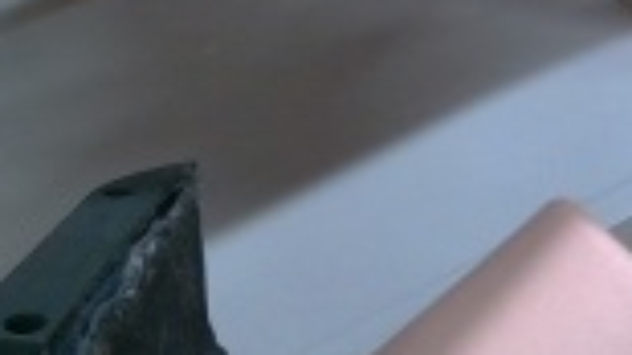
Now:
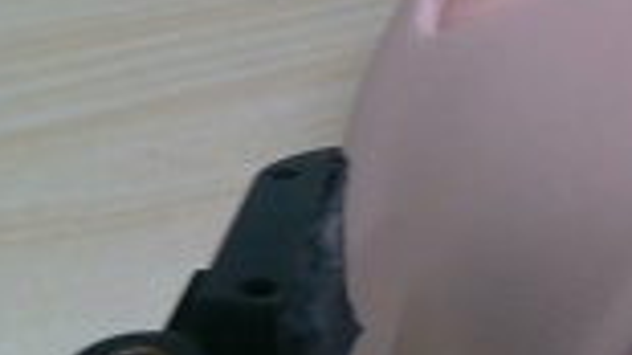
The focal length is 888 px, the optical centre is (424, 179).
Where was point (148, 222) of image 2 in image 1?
out of view
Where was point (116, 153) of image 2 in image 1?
out of view
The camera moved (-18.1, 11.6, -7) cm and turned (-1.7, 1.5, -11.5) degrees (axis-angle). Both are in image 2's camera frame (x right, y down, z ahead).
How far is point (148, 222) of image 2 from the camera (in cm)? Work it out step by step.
In image 1: out of view, so can't triangulate
Depth by eye ≈ 16.5 cm
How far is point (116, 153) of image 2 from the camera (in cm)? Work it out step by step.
In image 1: out of view, so can't triangulate
Depth by eye ≈ 17.7 cm
